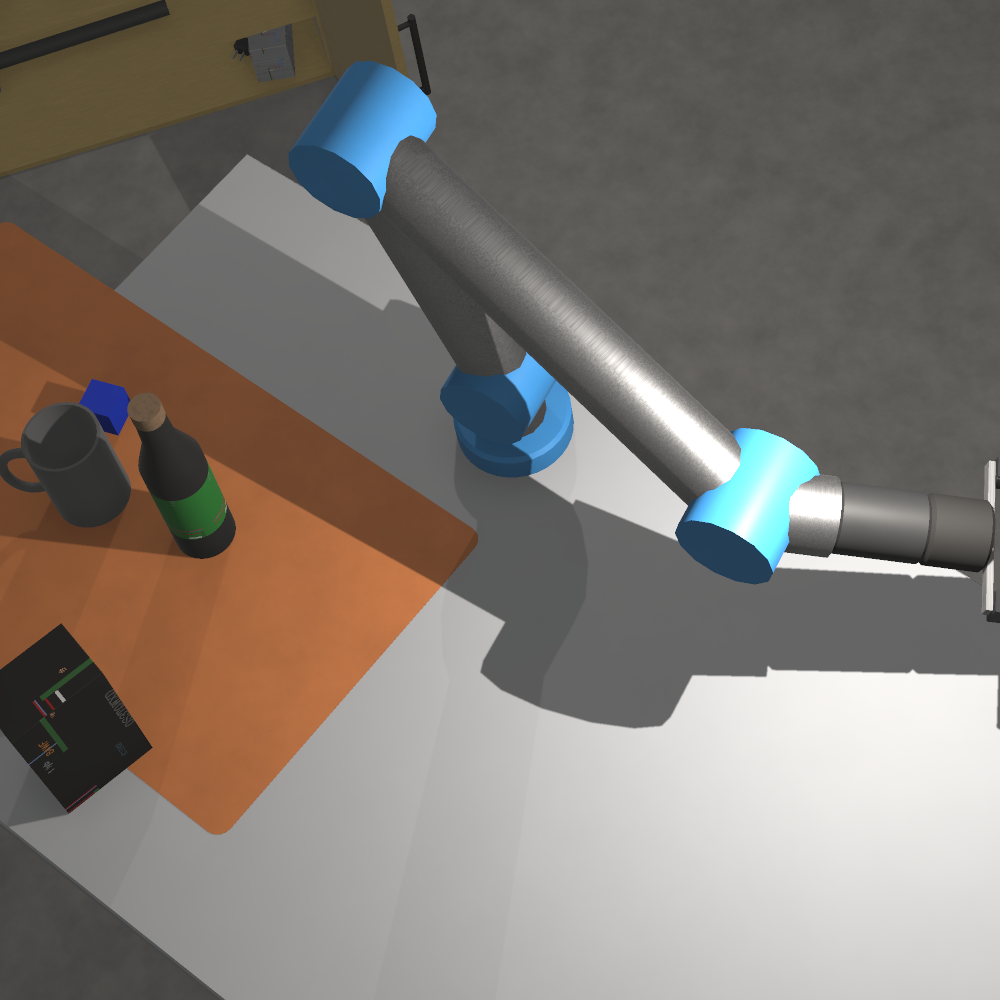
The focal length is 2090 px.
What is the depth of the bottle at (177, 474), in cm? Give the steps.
Real size ≈ 5.9 cm
Edge pixels: (148, 489), (206, 460)
Size in the image = √((206 - 148)² + (489 - 460)²) = 65 px
Distance from the camera = focal length × real size / size in the image = 2090 × 5.9 / 65 = 189.7 cm
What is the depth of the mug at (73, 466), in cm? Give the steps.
Real size ≈ 12.8 cm
Edge pixels: (25, 427), (123, 508)
Size in the image = √((123 - 25)² + (508 - 427)²) = 127 px
Distance from the camera = focal length × real size / size in the image = 2090 × 12.8 / 127 = 210.6 cm
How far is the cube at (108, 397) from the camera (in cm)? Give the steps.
Real size ≈ 4.0 cm
Edge pixels: (98, 420), (115, 385)
Size in the image = √((115 - 98)² + (420 - 385)²) = 39 px
Distance from the camera = focal length × real size / size in the image = 2090 × 4.0 / 39 = 214.4 cm
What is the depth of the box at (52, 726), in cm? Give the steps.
Real size ≈ 9.5 cm
Edge pixels: (19, 753), (108, 683)
Size in the image = √((108 - 19)² + (753 - 683)²) = 113 px
Distance from the camera = focal length × real size / size in the image = 2090 × 9.5 / 113 = 175.7 cm
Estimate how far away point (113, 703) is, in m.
1.824
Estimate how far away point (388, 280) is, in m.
2.153
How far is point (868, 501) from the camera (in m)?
1.700
